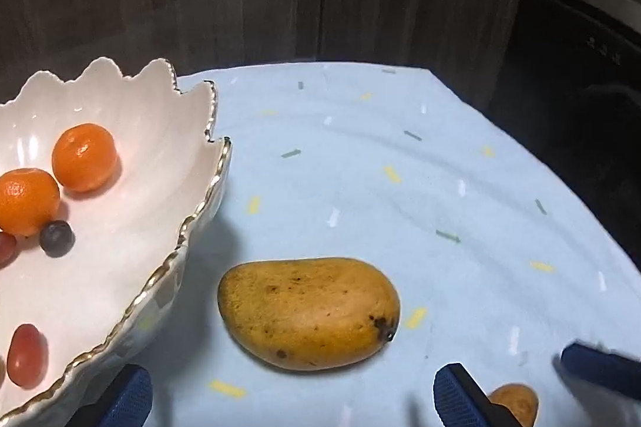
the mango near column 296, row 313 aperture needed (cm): 4.5
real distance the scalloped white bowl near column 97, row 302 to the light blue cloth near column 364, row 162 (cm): 18.6
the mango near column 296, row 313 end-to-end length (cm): 7.0
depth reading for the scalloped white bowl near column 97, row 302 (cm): 15.5
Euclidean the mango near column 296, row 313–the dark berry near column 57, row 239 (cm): 14.0
